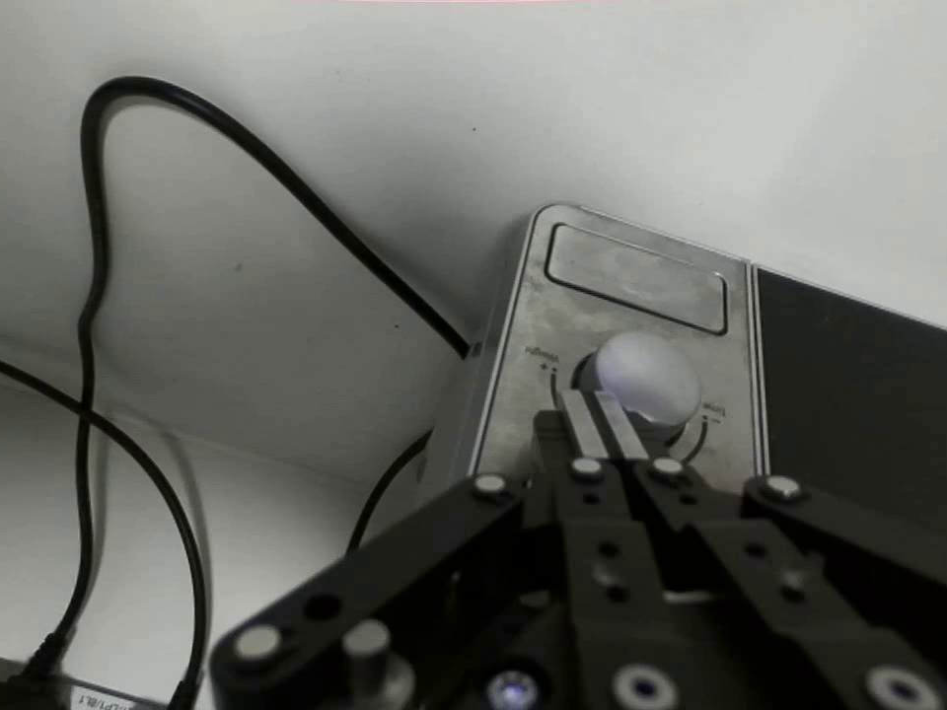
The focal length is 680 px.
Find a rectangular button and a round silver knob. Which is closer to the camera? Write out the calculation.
Rectangular button: pixel (636, 277), depth ≈ 21.6 cm
Round silver knob: pixel (650, 380), depth ≈ 17.9 cm
Comparison: 17.9 < 21.6
Closer to the camera: round silver knob
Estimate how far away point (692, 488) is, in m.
0.12
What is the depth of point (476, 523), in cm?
10.7
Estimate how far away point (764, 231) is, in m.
0.24
